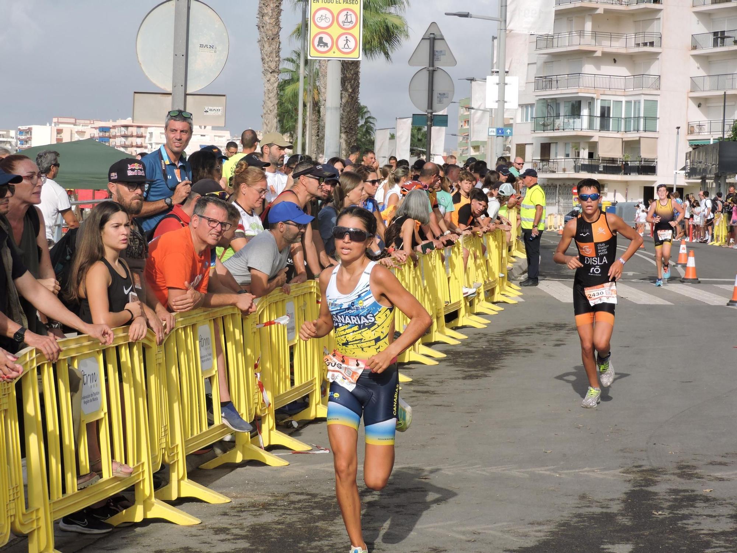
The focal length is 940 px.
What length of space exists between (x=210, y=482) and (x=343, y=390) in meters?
1.78

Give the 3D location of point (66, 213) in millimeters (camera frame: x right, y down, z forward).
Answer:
(-3572, -742, 11094)

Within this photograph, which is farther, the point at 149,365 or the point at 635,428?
the point at 635,428

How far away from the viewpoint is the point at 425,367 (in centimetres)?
1071

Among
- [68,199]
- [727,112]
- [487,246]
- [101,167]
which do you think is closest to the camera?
[68,199]

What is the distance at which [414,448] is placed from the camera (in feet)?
23.2

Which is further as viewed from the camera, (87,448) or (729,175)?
(729,175)

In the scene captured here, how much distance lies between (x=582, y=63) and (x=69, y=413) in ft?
242

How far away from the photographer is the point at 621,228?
29.8 ft

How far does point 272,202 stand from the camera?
8352 millimetres

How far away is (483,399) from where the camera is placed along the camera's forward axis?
8.83 m

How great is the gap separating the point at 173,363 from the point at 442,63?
10.9 metres

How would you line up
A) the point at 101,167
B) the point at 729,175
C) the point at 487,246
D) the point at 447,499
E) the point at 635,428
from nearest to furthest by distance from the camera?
1. the point at 447,499
2. the point at 635,428
3. the point at 487,246
4. the point at 101,167
5. the point at 729,175

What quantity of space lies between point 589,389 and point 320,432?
8.41 ft

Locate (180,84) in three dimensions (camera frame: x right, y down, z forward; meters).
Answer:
(-1.50, -1.53, 7.52)

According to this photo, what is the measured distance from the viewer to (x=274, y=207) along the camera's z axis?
24.2 feet

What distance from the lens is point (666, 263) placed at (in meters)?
19.3

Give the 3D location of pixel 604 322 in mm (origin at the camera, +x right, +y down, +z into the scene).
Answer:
(2208, 432, 8773)

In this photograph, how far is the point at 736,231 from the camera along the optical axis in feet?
121

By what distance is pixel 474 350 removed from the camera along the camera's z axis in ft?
38.6

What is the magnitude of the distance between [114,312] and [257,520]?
4.77ft

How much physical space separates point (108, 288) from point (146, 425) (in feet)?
2.73

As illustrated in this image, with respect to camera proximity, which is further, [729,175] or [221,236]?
[729,175]
